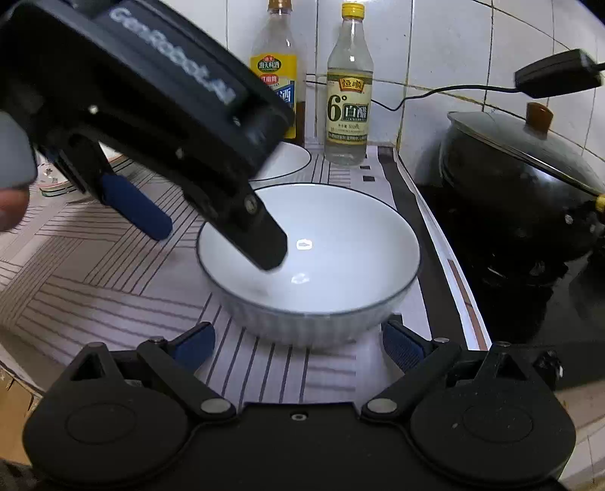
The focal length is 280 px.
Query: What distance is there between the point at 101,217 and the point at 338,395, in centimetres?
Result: 32.8
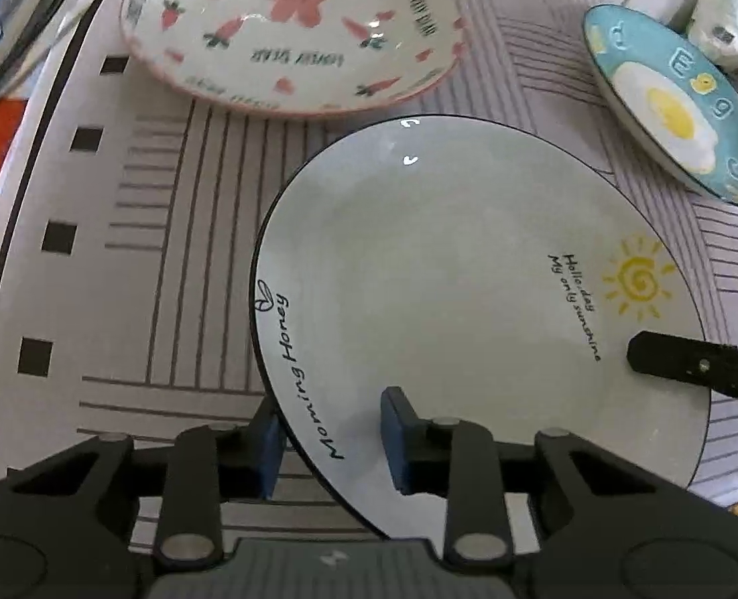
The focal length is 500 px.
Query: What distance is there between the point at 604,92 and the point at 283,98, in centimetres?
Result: 21.0
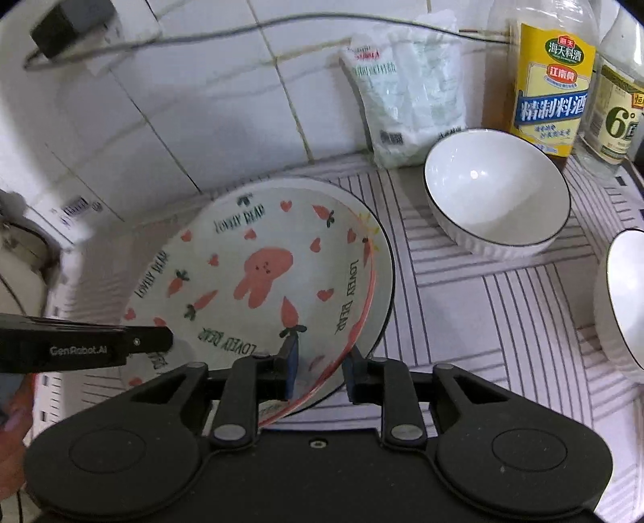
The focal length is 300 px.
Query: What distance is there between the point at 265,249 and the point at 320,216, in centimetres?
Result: 4.9
